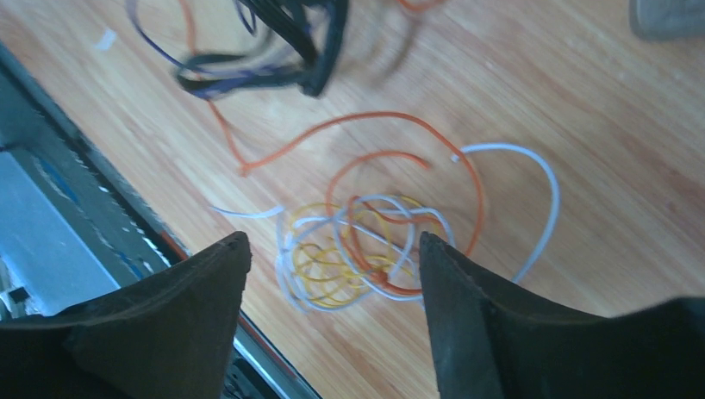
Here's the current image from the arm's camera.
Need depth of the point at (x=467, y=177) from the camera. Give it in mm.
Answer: 156 millimeters
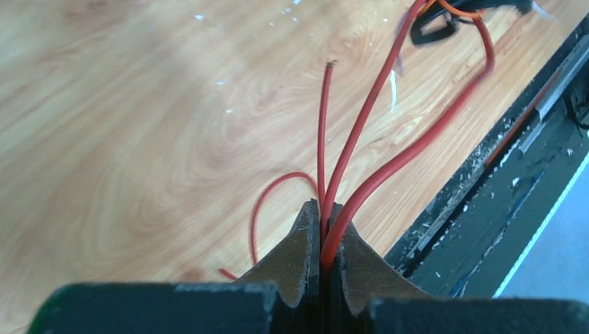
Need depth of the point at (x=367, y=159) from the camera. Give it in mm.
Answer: 312 millimeters
